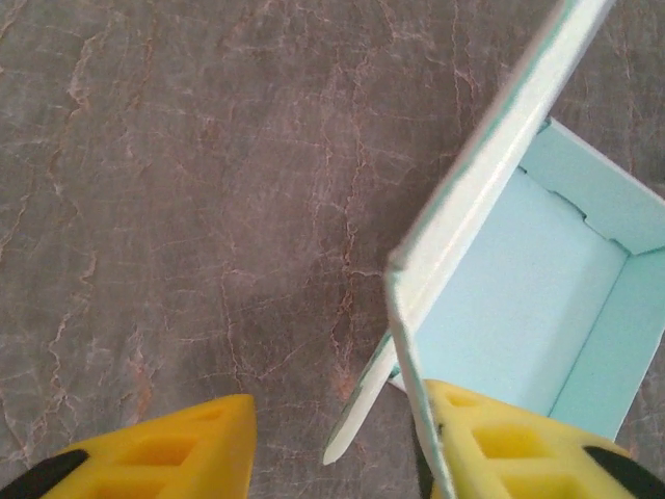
Determine whether the point at (597,323) or the point at (174,361) is closer to the camera.
A: the point at (597,323)
B: the point at (174,361)
B: the point at (174,361)
Tell me the distance from the camera to the point at (583,135).
A: 12 cm
B: 26 cm
C: 56 cm
B: 26 cm
Tell me how far into the scene the point at (614,135) sits, measured from the camera.
A: 19 cm
B: 26 cm
B: 26 cm
What is the depth value of the point at (427,435)?
A: 5 cm
B: 8 cm
C: 4 cm
B: 8 cm
Could you estimate how far the point at (486,319) is from the camera?
A: 8 cm
B: 23 cm
C: 5 cm
D: 14 cm
B: 23 cm
what is distance of the point at (405,466) to the camera
A: 40 cm
B: 21 cm
B: 21 cm
